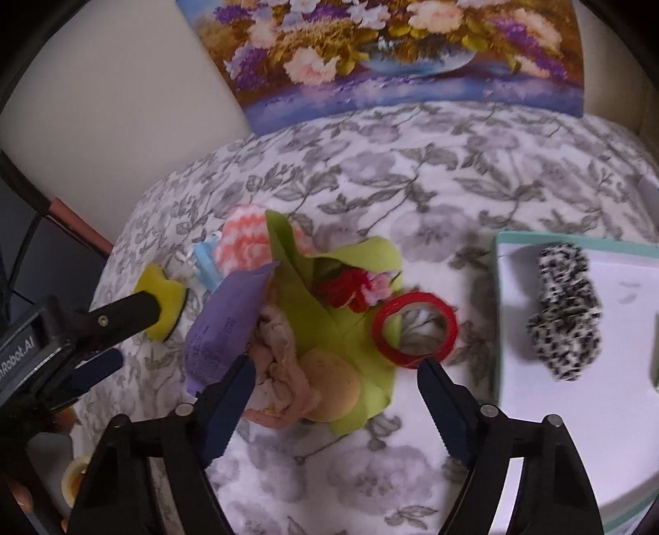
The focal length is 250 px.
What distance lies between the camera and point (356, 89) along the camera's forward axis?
0.969 feet

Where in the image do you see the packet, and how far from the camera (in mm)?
[225,325], 132 mm

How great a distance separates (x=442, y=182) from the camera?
21.5 centimetres

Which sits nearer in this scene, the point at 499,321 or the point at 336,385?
the point at 499,321

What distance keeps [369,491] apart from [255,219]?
23.4 centimetres

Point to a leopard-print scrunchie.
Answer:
(564, 317)

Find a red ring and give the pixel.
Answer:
[414, 329]

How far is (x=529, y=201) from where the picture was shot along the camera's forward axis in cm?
17.4

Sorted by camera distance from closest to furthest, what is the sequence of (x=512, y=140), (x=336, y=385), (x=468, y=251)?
(x=336, y=385)
(x=468, y=251)
(x=512, y=140)

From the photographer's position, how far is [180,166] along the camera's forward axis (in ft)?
1.735

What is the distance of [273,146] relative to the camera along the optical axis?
1.178 ft

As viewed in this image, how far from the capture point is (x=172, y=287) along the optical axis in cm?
25.3

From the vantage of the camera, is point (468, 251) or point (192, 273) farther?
point (192, 273)

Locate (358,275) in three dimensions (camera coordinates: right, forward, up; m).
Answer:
(0.016, 0.172, 0.010)

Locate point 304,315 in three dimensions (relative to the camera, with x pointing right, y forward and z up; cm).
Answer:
(-2.0, 16.7, -1.7)

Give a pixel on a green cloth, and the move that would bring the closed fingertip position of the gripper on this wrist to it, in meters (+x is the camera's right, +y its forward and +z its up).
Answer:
(325, 317), offset (-0.007, 0.044, 0.017)

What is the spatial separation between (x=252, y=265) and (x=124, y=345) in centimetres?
32.7

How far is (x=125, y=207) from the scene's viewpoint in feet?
2.352

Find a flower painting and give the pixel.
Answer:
[383, 54]

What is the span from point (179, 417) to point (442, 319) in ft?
0.546

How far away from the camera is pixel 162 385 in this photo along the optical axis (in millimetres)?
238

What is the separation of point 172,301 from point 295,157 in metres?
0.249

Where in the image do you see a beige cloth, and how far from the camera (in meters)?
[280,371], 0.143 meters
